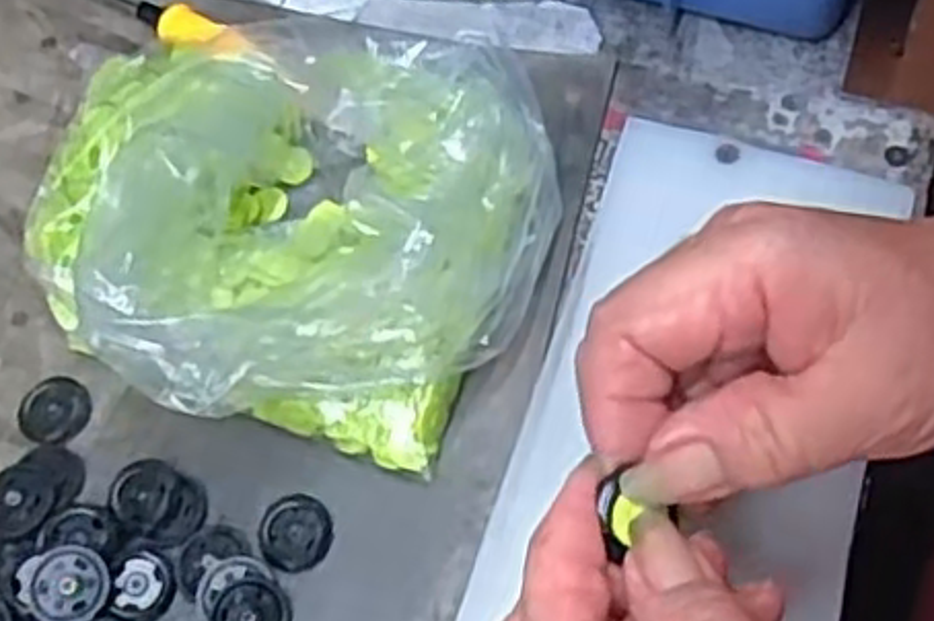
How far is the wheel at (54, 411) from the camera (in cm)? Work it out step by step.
Endpoints: (18, 410), (92, 410)
Actual size ≈ 2.2 cm
Size in pixels = 92 − 18 = 74 px
Focal length ≈ 1170 px
Distance = focal length × actual size ÷ size in pixels = 1170 × 2.2 ÷ 74 = 34.8 cm
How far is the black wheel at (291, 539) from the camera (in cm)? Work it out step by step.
Endpoints: (296, 494), (296, 574)
Actual size ≈ 2.2 cm
Size in pixels = 574 − 494 = 80 px
Distance = focal length × actual size ÷ size in pixels = 1170 × 2.2 ÷ 80 = 32.2 cm
